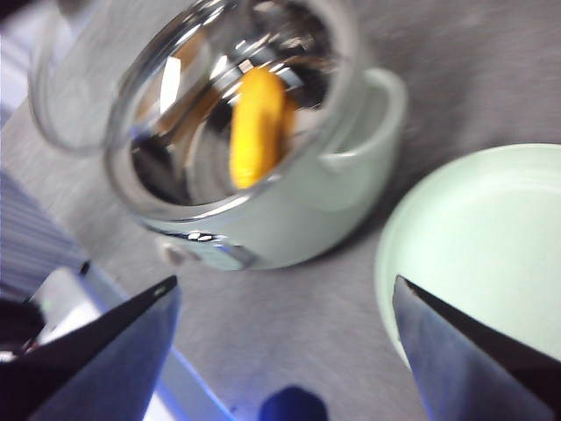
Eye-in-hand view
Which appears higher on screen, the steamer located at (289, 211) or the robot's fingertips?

The steamer located at (289, 211).

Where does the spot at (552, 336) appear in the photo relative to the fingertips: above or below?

Below.

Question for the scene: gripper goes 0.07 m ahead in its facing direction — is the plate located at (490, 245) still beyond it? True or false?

True.

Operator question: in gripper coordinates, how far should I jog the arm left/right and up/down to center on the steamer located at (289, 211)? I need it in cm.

0.2 to the right, 2.8 down

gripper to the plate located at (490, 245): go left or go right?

right

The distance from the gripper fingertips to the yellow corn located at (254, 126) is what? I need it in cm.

24.1

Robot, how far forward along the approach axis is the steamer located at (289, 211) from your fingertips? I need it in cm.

14.0

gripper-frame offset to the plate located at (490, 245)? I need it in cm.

15.4 to the right, 6.1 down, 15.5 forward

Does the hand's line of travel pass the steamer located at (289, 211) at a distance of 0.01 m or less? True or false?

False.

